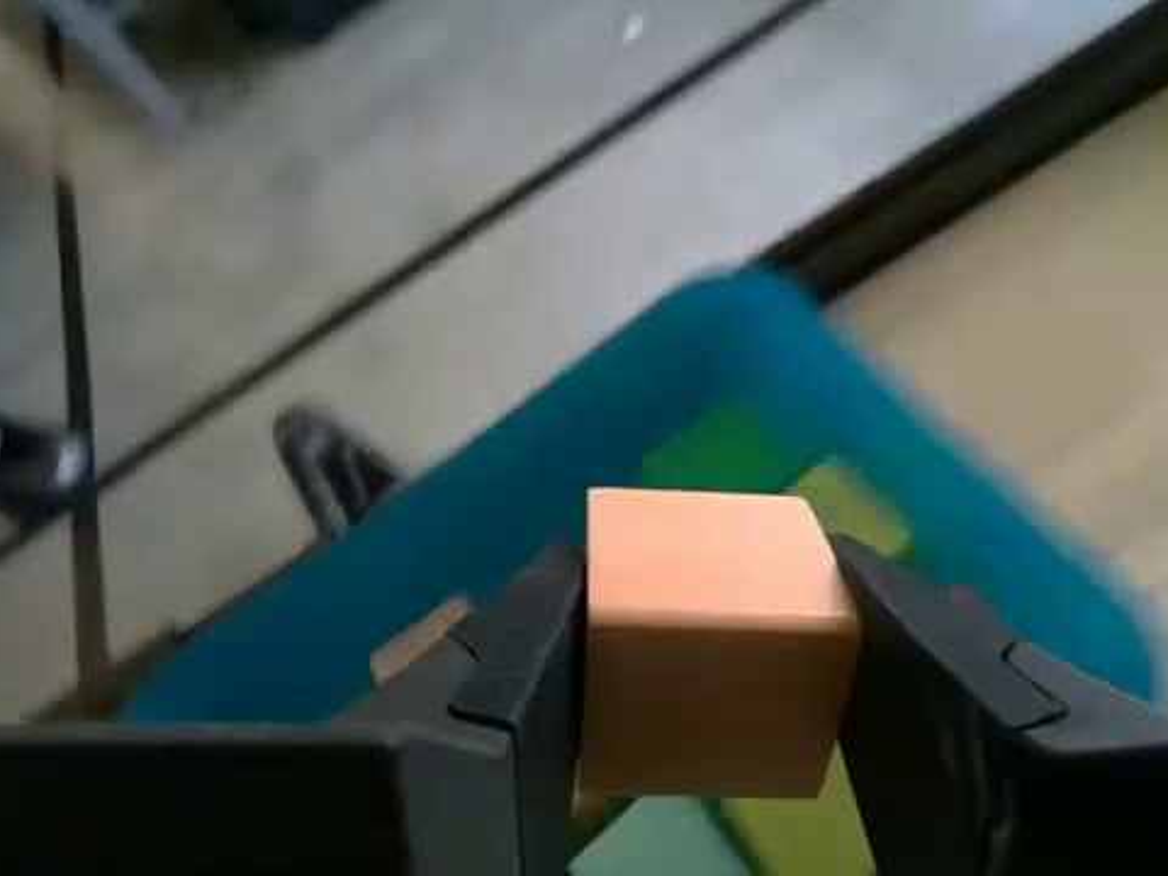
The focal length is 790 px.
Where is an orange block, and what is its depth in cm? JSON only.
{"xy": [719, 607], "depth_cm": 8.6}
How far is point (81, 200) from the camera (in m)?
2.395
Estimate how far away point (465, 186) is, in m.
1.741
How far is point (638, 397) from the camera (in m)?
0.195
